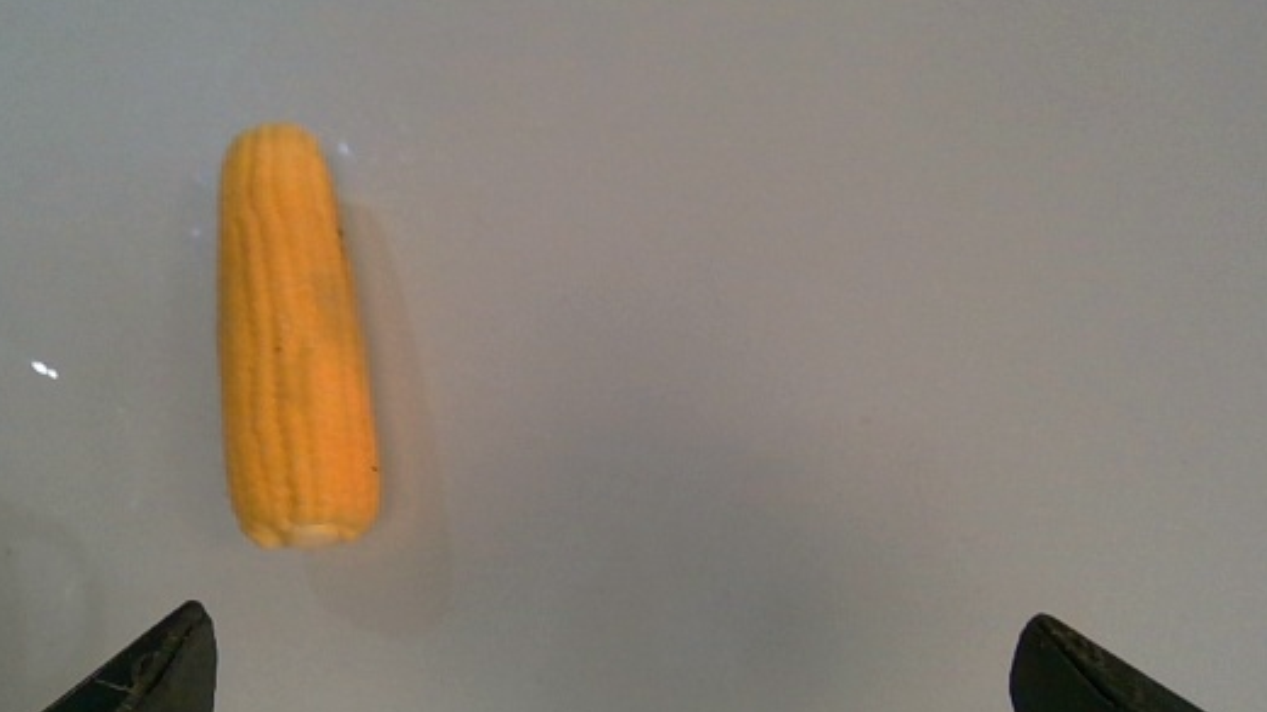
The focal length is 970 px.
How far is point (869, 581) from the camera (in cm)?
33.1
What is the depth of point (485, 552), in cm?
34.6
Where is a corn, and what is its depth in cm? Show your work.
Position in the image: (295, 336)
Opposite edges: (218, 343), (364, 329)
Size in the image = sqrt((364 - 218)^2 + (343 - 329)^2) = 147 px
Real size: about 4.9 cm
Depth = focal length * real size / size in the image = 970 * 4.9 / 147 = 32.3 cm
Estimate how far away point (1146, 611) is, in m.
0.32
